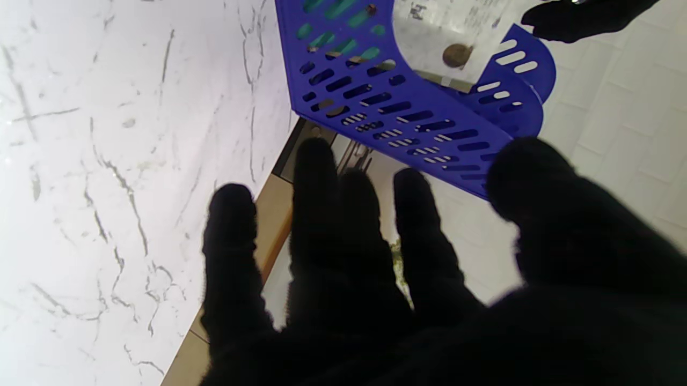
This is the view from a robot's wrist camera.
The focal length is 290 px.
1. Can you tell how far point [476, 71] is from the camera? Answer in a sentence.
Measured from the camera, point [476, 71] is 11.4 inches away.
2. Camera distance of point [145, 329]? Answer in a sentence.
Point [145, 329] sits 15.2 inches from the camera.
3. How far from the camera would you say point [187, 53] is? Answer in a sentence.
The distance between the lens and point [187, 53] is 9.8 inches.
